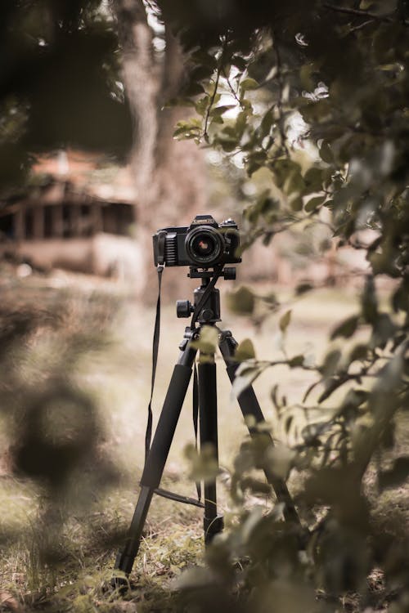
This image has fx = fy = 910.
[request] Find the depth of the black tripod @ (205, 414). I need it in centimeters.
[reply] Maybe 151.7 cm.
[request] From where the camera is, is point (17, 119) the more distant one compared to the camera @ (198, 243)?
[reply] No
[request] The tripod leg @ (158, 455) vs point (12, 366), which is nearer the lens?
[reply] Point (12, 366) is closer.
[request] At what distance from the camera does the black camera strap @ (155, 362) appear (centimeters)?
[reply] It's roughly 142.1 cm from the lens.
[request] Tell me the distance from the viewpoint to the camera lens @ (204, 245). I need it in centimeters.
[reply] The depth is 146.1 cm.
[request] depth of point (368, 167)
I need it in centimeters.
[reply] It's about 94.8 cm away.
